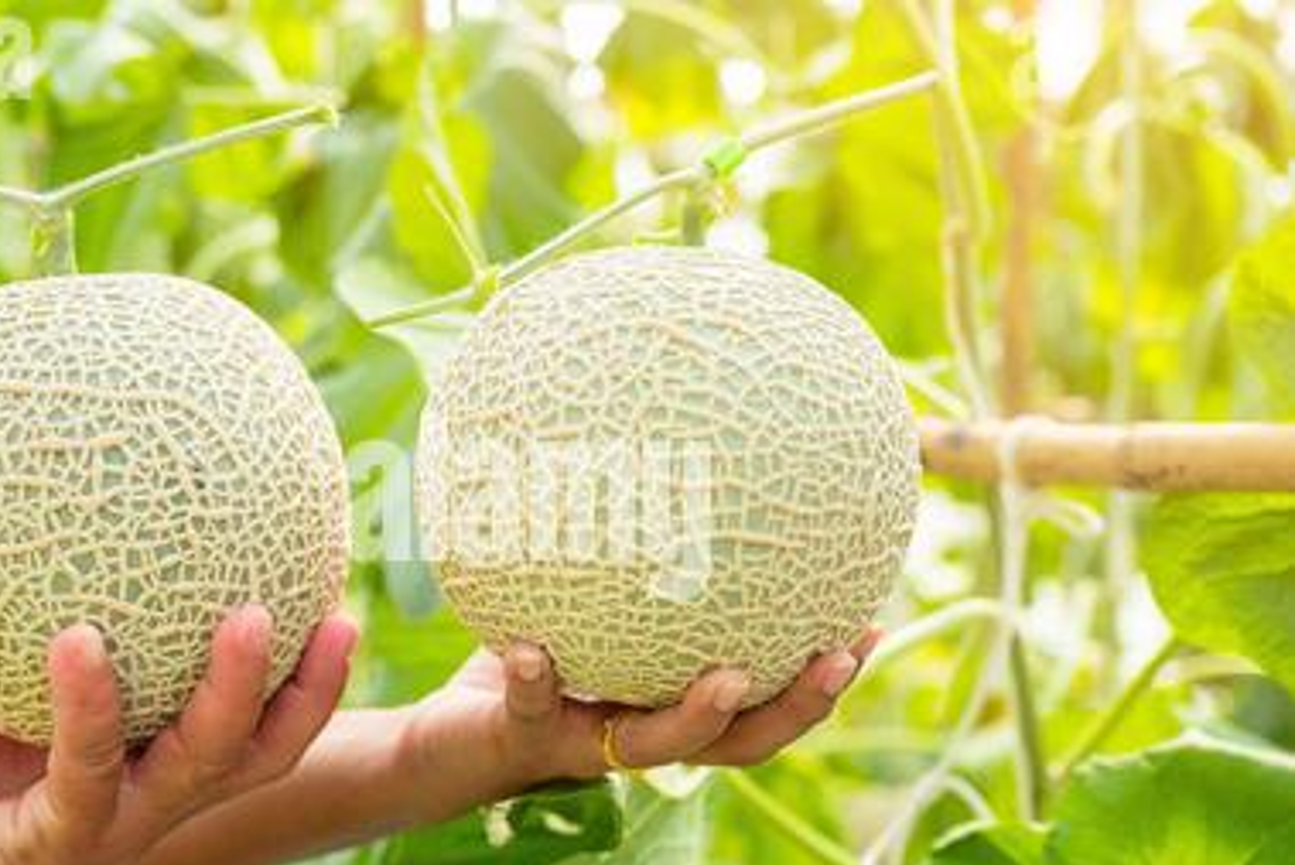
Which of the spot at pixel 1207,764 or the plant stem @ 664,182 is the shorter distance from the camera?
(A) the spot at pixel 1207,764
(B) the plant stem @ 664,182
(B)
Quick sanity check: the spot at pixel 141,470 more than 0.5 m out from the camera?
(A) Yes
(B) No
(A)
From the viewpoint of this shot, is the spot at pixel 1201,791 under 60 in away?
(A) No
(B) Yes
(B)
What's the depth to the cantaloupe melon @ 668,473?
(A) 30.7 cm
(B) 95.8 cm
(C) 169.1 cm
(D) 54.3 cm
(B)
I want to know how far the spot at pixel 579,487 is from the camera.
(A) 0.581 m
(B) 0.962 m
(B)
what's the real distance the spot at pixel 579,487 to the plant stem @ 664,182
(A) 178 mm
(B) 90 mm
(B)
